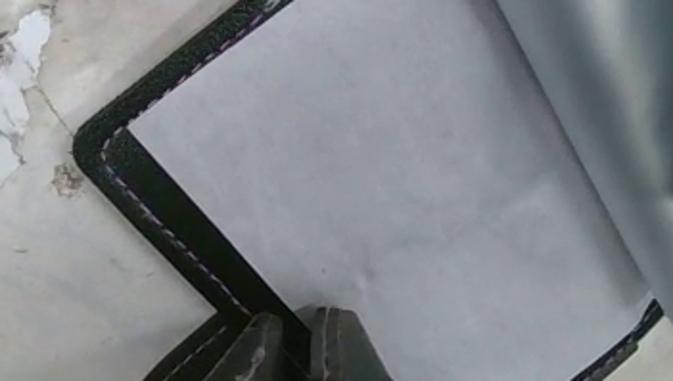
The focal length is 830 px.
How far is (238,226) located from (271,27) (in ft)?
0.113

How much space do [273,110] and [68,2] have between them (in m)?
0.036

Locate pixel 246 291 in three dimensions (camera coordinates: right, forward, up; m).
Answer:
(-0.016, 0.149, -0.018)

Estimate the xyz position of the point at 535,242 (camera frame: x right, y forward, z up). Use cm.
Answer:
(3.9, 16.2, -1.0)

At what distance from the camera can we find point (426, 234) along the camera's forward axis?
0.155 metres

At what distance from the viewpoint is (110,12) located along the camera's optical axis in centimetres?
13.1

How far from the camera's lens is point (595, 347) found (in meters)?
0.174

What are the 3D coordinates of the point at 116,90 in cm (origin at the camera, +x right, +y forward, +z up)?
(-3.5, 13.5, 1.6)

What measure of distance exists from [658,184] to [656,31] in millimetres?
27

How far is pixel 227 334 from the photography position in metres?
0.151

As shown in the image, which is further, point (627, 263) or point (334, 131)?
point (627, 263)

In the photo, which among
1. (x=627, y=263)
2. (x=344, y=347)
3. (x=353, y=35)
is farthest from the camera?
(x=627, y=263)

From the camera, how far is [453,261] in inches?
6.23

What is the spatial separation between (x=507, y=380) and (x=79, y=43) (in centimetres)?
10.5

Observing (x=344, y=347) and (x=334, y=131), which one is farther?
(x=334, y=131)

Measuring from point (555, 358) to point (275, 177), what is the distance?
0.073 metres

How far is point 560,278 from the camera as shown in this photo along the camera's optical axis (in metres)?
0.166

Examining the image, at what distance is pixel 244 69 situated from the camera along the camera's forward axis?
0.138 metres

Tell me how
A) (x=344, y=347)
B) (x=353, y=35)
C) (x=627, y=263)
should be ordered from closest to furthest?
(x=344, y=347) < (x=353, y=35) < (x=627, y=263)

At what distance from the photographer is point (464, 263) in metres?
0.159

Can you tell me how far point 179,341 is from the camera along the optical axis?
0.494 feet

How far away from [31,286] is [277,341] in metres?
0.047

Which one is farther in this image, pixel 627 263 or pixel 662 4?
pixel 627 263
